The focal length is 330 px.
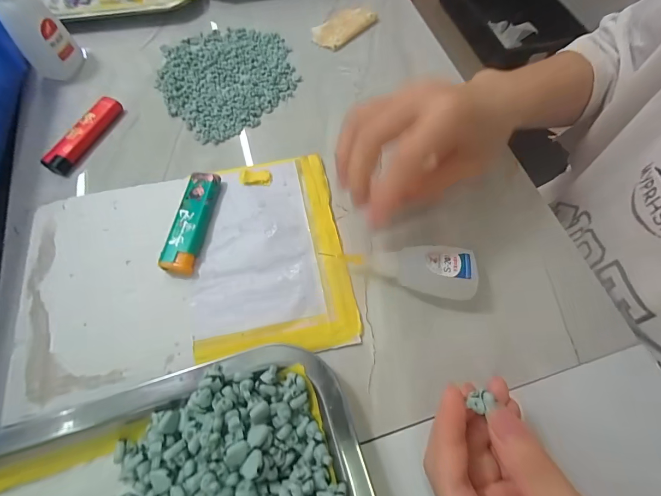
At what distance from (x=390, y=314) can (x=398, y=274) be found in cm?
2.8

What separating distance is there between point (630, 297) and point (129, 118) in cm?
40.8

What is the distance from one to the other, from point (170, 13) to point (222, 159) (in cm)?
20.0

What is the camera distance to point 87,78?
0.316 metres

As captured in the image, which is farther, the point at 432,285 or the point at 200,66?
the point at 200,66

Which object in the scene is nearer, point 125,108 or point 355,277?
point 355,277

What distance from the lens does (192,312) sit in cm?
22.0

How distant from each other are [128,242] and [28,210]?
87 millimetres

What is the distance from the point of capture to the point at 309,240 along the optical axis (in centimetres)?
24.4

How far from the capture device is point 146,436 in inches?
7.17

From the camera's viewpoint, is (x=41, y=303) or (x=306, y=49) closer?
(x=41, y=303)

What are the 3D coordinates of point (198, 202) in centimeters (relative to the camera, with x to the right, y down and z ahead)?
(-9.6, -3.3, 24.2)

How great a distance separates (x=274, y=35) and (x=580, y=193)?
327mm

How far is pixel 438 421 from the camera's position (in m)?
0.158

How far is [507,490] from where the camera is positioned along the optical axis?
0.164 metres

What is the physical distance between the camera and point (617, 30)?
0.272 meters

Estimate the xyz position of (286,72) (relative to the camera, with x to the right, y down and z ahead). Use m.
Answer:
(-0.042, -0.169, 0.320)

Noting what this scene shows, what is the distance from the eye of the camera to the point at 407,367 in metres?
0.210

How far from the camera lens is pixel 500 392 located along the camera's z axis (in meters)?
0.166

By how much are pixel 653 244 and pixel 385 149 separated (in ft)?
0.571

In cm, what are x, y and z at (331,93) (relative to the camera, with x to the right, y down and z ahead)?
(0.1, -14.6, 31.5)

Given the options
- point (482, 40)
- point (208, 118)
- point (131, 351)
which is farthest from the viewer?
point (482, 40)

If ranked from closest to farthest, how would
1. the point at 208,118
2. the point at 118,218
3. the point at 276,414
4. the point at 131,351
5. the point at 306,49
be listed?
the point at 276,414 < the point at 131,351 < the point at 118,218 < the point at 208,118 < the point at 306,49
